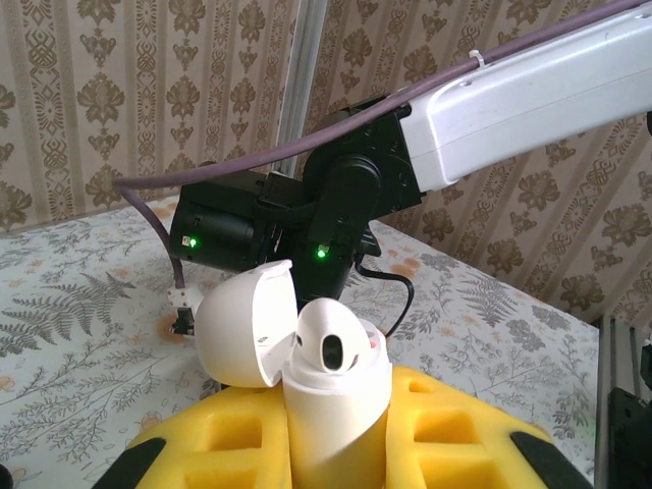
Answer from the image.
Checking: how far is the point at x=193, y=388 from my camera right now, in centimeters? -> The depth is 37.9 centimeters.
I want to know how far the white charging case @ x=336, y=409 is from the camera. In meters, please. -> 0.066 meters.
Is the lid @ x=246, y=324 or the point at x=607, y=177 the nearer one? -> Going with the lid @ x=246, y=324.
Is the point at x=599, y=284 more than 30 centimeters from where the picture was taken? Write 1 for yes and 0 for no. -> 1
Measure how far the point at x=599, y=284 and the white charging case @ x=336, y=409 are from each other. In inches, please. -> ~30.2 inches
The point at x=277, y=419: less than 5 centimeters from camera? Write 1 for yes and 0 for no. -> 0
